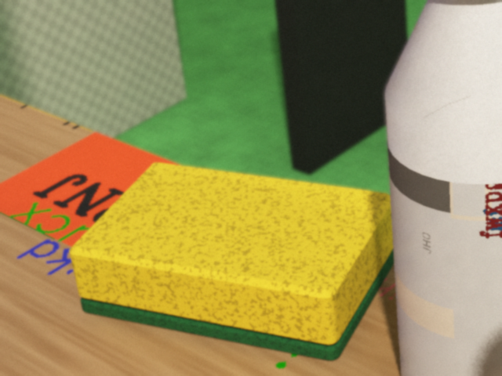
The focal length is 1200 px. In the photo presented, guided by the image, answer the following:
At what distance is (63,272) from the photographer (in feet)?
1.552

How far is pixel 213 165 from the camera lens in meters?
1.801

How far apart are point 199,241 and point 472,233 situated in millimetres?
124

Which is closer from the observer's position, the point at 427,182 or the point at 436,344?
the point at 427,182

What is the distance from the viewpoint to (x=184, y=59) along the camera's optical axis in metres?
2.145

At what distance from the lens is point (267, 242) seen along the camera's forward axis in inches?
16.64

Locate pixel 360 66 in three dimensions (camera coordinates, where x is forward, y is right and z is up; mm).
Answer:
(1752, 160, 178)

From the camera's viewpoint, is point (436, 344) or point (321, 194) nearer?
point (436, 344)

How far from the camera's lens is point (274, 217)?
1.431ft

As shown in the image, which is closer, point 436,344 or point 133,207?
point 436,344

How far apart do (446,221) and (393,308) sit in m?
0.102

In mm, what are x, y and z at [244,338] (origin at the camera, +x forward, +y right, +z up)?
(419, -2, -52)

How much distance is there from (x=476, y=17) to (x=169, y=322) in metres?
0.173

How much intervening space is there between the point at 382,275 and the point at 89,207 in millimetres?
141

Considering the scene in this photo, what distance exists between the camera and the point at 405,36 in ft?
5.949

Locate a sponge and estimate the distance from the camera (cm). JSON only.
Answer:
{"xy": [238, 258], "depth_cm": 41.6}

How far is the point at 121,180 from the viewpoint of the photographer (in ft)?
1.745

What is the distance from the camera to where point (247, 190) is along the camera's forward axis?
1.492 ft
